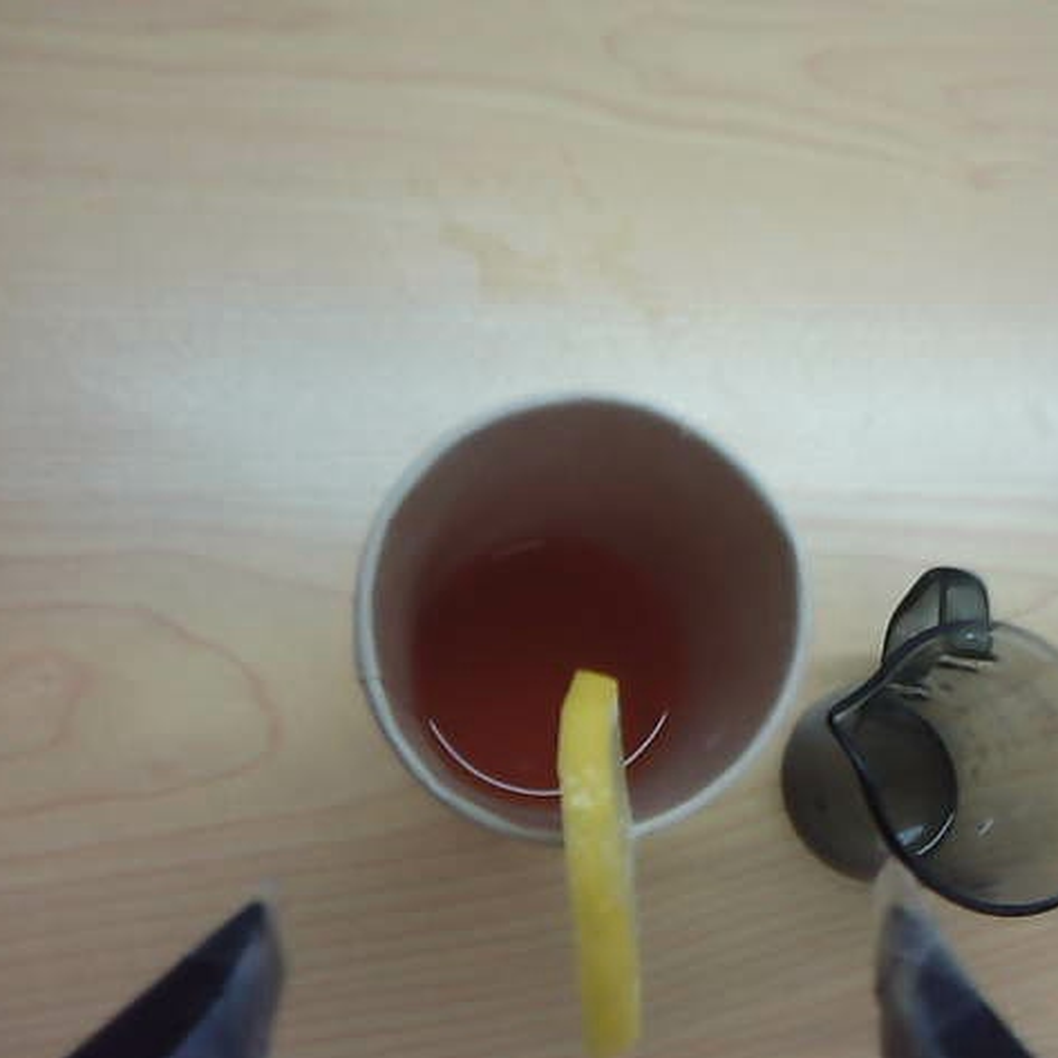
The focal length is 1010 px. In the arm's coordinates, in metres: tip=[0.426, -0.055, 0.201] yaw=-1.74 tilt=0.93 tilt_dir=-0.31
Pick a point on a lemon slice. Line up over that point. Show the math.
Lemon slice: at (591, 743)
Going straight down, the gripper lands at: (503, 968)
Error right in the picture ~ 0.004 m
Error up in the picture ~ 0.026 m
Picture right, in the arm's axes = (cos(yaw), sin(yaw)) = (cos(-1.74), sin(-1.74)) = (-0.168, -0.986)
Picture up, in the arm's axes = (-sin(yaw), cos(yaw)) = (0.986, -0.168)
Move = error right * picture right + error up * picture up = 0.004 * (-0.168, -0.986) + 0.026 * (0.986, -0.168) = (0.025, -0.008) m
Target = tip + move = (0.426, -0.055) + (0.025, -0.008) = (0.451, -0.063) m
Distance to move = sqrt(0.025**2 + (-0.008)**2) = 0.026 m
Already lined up (within 0.02 m)? 0.026 >= 0.02, so no
